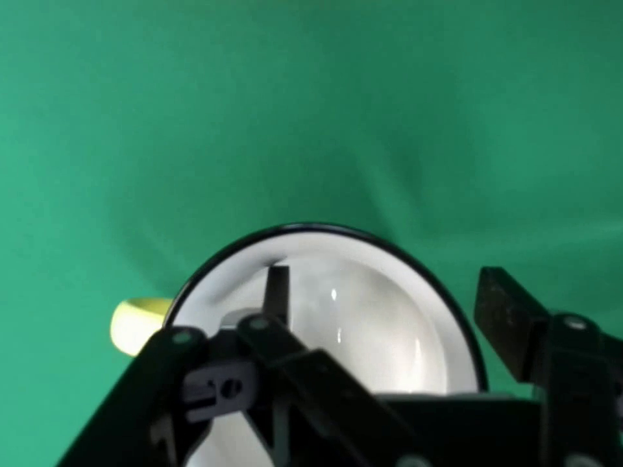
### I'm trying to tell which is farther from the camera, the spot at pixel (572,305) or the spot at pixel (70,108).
The spot at pixel (572,305).

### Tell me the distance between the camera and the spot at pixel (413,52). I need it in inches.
Roughly 7.7 inches.

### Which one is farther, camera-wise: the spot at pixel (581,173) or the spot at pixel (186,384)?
The spot at pixel (581,173).

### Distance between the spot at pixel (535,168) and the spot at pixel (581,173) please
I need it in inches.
Roughly 0.9 inches.

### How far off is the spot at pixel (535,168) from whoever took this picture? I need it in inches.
Roughly 8.5 inches.

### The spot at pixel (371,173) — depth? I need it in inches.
Roughly 8.3 inches.

